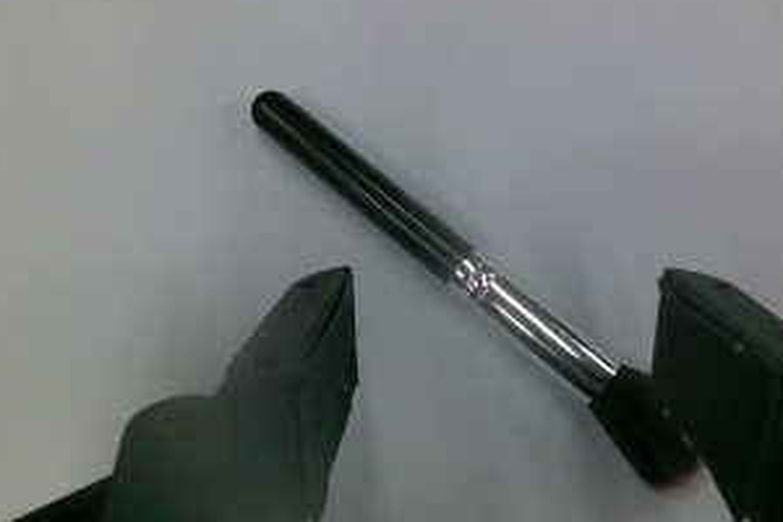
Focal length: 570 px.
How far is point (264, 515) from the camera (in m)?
0.071
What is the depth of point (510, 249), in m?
0.153
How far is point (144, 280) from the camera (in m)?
0.162
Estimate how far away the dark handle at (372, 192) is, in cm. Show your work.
True span ≈ 7.2 cm
Endpoints: (257, 97), (460, 266)
Span in pixels = √((460 - 257)² + (266 - 97)²) = 264 px
Depth = focal length × true span / span in pixels = 570 × 7.2 / 264 = 15.5 cm
